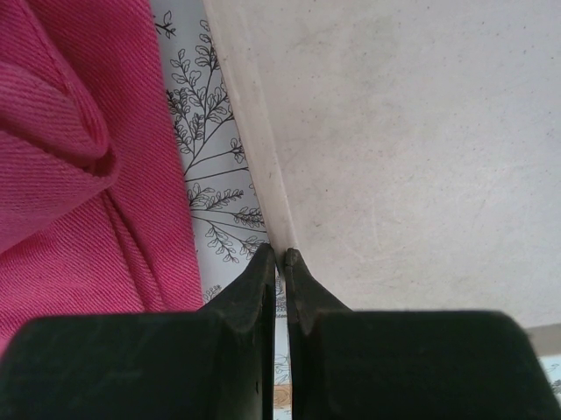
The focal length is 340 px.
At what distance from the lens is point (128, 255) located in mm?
135

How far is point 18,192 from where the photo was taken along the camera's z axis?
0.08 m

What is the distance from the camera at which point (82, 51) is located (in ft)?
0.30

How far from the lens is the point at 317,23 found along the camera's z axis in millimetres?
104

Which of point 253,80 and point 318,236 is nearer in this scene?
point 253,80

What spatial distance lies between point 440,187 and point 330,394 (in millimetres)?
124

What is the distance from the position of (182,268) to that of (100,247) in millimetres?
33

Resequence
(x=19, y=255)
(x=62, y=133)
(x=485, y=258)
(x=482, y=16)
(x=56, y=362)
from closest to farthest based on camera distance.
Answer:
(x=56, y=362), (x=62, y=133), (x=482, y=16), (x=19, y=255), (x=485, y=258)

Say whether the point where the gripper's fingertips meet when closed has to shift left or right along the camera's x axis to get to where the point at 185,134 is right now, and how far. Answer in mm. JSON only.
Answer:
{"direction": "left", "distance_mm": 35}

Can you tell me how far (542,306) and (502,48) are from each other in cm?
13.9

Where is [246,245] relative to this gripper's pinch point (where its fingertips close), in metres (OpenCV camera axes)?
(-0.015, -0.003, 0.005)

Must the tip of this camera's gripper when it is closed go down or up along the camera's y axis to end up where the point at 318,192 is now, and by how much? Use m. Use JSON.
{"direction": "up", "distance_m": 0.026}

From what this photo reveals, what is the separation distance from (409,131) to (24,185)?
0.12 m

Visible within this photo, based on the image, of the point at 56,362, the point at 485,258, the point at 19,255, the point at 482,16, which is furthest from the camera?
the point at 485,258

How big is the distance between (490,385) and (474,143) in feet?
0.39

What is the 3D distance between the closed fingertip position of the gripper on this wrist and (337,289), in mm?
37

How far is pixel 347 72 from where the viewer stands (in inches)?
4.41

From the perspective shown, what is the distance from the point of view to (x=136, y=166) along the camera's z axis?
122 mm

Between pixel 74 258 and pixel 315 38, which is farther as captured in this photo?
pixel 74 258

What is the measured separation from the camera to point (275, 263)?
0.412 feet

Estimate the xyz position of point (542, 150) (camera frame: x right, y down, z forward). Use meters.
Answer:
(0.100, -0.023, 0.129)

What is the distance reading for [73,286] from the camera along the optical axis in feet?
0.43

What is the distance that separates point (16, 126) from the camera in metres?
0.07

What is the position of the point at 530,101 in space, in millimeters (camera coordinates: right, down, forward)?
(88, -38, 118)

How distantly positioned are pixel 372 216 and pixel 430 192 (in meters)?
0.03

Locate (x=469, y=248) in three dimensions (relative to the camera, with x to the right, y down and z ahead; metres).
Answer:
(0.087, 0.017, 0.154)

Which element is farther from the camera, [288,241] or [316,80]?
[288,241]
